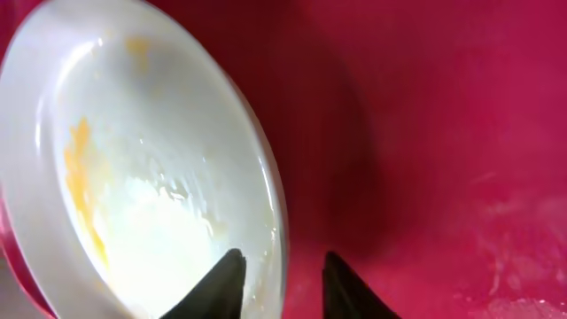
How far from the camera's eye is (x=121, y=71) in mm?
117

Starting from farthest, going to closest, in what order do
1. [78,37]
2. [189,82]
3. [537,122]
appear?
[78,37] → [189,82] → [537,122]

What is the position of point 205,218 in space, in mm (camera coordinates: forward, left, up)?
(112, 30, -24)

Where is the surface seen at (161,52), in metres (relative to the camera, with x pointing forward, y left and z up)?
(0.106, 0.044, 0.039)

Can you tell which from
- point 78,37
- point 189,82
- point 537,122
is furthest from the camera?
point 78,37

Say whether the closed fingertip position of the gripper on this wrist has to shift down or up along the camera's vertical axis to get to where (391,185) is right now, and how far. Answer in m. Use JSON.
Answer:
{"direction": "up", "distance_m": 0.025}

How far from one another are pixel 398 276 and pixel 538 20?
88 mm

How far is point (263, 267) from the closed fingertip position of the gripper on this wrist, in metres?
0.016

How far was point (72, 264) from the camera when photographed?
157 mm

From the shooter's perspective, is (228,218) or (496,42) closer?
(496,42)

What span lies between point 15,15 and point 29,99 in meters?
0.072

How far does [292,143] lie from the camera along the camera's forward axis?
0.367 ft

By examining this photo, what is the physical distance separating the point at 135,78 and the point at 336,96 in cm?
7.9

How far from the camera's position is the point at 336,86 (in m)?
0.101

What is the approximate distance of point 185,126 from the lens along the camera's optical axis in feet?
0.351

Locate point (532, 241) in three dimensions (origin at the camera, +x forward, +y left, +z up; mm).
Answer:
(84, -74, -25)

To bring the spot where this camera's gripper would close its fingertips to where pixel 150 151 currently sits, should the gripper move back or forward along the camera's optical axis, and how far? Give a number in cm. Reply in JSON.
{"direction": "forward", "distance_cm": 2.3}

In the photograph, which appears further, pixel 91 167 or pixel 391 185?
pixel 91 167

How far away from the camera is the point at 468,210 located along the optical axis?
3.54 inches

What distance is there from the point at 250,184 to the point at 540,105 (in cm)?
8.8

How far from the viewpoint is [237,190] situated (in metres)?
0.103

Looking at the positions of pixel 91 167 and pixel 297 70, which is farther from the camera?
pixel 91 167

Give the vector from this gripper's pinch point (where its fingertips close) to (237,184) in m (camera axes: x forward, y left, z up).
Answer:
(0.008, 0.015, 0.025)

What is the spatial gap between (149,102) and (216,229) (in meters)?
0.057

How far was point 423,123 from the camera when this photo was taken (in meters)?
0.091

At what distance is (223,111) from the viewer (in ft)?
0.325
